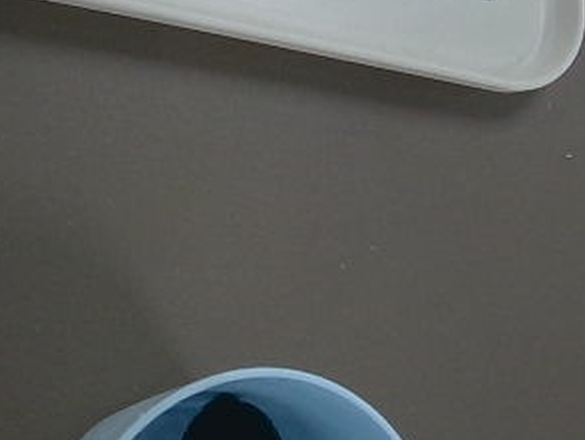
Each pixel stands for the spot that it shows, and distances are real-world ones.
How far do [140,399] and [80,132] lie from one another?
76mm

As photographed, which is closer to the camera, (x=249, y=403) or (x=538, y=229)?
(x=249, y=403)

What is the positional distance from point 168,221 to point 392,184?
7.6cm

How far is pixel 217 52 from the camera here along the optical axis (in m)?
0.280

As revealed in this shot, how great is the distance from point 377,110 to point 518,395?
10.5 centimetres

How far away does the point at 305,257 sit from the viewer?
0.282 metres

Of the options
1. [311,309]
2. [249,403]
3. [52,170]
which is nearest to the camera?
[249,403]

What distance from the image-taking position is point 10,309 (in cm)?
24.5

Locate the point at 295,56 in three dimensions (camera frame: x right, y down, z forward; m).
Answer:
(0.001, -0.051, 0.290)

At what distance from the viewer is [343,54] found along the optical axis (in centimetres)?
28.7

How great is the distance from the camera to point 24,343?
24.5 centimetres

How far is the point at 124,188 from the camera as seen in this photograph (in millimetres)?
262

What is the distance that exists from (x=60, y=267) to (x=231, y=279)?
49mm

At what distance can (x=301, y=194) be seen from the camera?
0.284 metres

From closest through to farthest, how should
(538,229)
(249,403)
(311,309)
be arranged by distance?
(249,403) → (311,309) → (538,229)

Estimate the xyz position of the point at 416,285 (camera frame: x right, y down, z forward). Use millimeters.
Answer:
(40, 21, 296)

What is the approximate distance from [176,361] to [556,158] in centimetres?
15.5

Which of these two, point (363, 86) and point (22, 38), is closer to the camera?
point (22, 38)

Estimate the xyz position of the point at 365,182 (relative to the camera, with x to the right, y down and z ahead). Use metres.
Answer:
(0.023, -0.012, 0.294)

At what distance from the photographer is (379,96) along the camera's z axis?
30.1 cm

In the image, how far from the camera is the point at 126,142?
0.264m

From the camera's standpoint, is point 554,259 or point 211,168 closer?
point 211,168

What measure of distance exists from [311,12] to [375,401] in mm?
123
